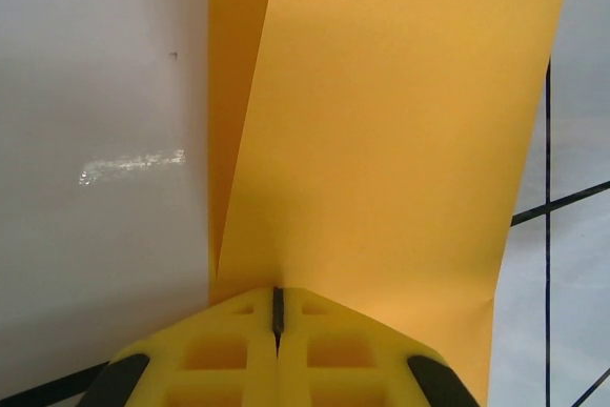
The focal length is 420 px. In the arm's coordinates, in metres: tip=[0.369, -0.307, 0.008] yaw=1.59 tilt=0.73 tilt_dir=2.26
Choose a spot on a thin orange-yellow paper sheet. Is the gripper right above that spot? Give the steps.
Thin orange-yellow paper sheet: at (410, 25)
Spot straight below the gripper: (270, 304)
Gap right in the image: about 0.036 m
Gap up in the image: about 0.066 m
Image right, in the arm's axes = (cos(yaw), sin(yaw)) = (cos(1.59), sin(1.59)) = (-0.019, 1.000)
Image up, in the arm's axes = (-sin(yaw), cos(yaw)) = (-1.000, -0.019)
Move = gap right * image right + gap up * image up = 0.036 * (-0.019, 1.000) + 0.066 * (-1.000, -0.019) = (-0.067, 0.035) m
Target = tip + move = (0.369, -0.307) + (-0.067, 0.035) = (0.302, -0.272) m
Distance to move = sqrt((-0.067)^2 + 0.035^2) = 0.076 m
Lined up (within 0.02 m)? 0.076 >= 0.02, so no
